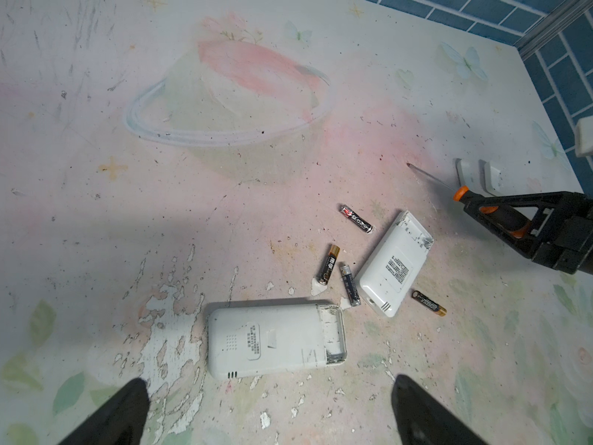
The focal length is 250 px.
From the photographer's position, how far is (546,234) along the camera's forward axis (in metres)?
0.279

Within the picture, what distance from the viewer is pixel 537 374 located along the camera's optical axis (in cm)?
35.8

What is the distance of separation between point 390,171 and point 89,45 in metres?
0.386

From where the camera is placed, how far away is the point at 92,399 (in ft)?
0.531

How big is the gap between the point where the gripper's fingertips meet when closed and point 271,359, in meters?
0.133

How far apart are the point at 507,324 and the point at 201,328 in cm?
40.5

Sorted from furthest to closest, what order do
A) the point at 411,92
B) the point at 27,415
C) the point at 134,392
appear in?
the point at 411,92
the point at 27,415
the point at 134,392

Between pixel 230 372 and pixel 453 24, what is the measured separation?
78.4 centimetres

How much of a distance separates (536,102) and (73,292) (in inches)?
34.27

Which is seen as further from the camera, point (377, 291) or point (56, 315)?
point (377, 291)

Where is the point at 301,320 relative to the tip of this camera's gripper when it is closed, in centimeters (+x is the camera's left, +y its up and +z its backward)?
(-1.6, -2.9, -14.3)

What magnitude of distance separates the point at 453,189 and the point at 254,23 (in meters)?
0.369

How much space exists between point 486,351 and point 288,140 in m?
0.352

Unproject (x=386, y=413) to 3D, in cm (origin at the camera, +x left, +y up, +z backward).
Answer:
(-9.1, -18.3, -25.3)

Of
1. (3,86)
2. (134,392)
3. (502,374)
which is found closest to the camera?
(134,392)

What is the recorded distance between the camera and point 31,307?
16.5 centimetres

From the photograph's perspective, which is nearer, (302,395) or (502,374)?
(302,395)

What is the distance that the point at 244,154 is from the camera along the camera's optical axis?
28.7cm

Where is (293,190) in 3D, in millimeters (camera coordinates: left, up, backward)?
(6, 33, -297)

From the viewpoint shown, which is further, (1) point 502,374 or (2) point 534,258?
(1) point 502,374

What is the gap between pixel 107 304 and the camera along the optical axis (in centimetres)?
18.6

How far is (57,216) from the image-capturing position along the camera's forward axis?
0.192 metres

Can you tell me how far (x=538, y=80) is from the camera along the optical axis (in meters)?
0.712

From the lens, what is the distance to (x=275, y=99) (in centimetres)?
33.4

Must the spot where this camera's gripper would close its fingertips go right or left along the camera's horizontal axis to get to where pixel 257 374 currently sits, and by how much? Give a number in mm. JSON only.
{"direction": "left", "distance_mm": 22}

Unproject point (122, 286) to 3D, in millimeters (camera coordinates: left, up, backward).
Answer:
(150, -51, -195)

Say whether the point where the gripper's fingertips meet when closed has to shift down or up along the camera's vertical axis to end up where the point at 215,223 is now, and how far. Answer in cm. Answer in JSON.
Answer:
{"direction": "up", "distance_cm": 5.6}
